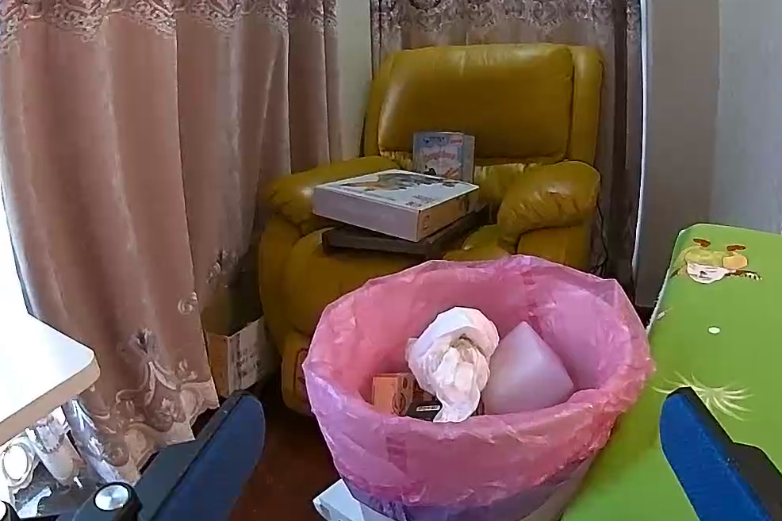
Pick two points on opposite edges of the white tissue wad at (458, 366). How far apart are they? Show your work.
True span ≈ 6.9 cm
Edge pixels: (408, 351), (488, 375)
Span in pixels = sqrt((488 - 408)^2 + (375 - 351)^2) = 84 px
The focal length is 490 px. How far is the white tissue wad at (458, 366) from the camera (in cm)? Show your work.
Distance from the camera = focal length * true span / span in pixels = 490 * 6.9 / 84 = 40.2 cm
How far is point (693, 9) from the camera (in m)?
1.343
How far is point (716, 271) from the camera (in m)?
0.512
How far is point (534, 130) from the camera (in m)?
1.544
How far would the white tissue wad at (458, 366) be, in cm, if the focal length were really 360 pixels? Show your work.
Distance from the camera = focal length * true span / span in pixels = 360 * 6.9 / 84 = 29.6 cm
